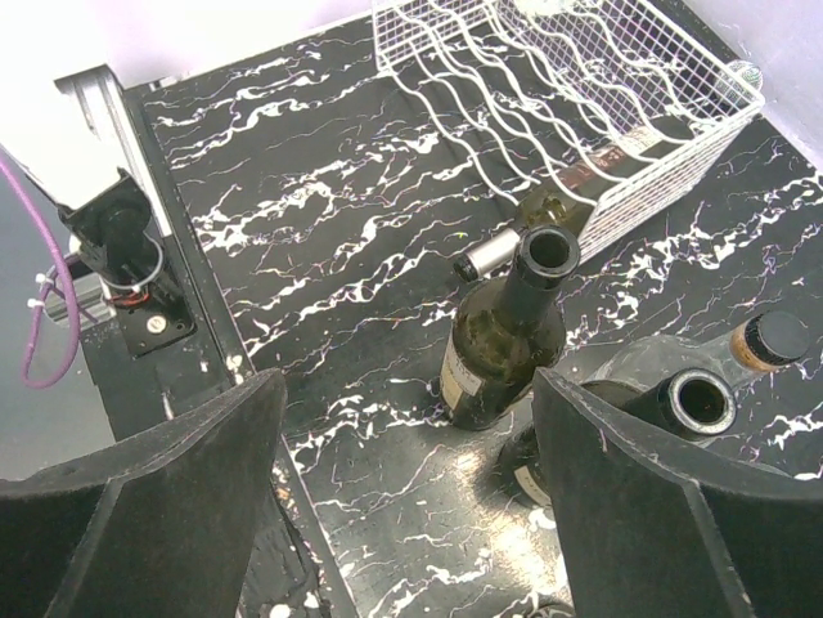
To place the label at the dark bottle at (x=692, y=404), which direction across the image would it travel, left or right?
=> Right
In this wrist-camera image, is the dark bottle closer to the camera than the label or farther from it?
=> Closer
